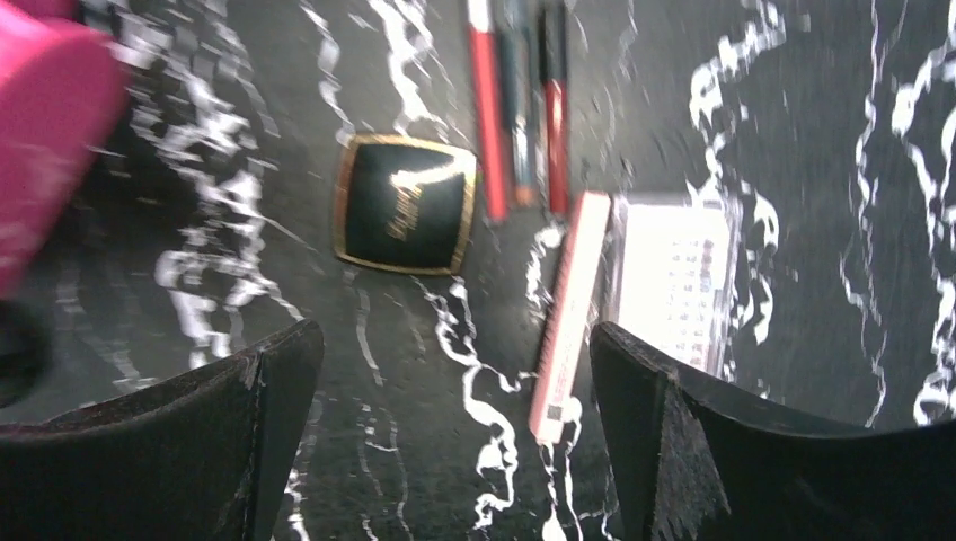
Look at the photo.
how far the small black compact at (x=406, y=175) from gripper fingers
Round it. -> 4 inches.
